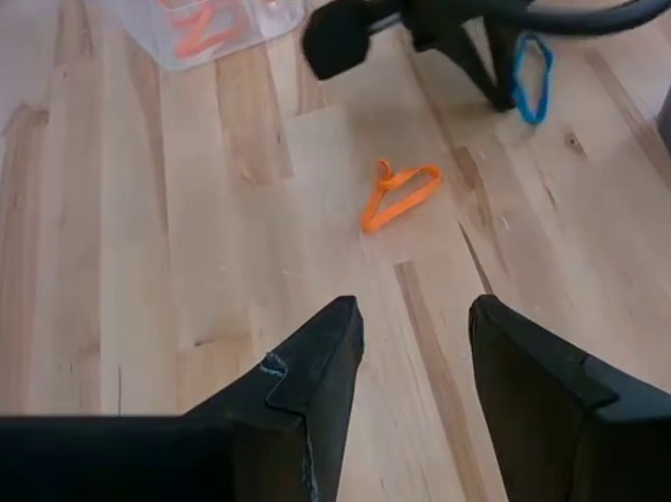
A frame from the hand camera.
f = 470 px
[INFO] the white basket seen at (192, 20) lateral displacement relative to the gripper: left: 14.3 centimeters
[INFO] forward gap from the gripper tips along the approach axis to the white basket seen at (192, 20): 26.7 centimeters
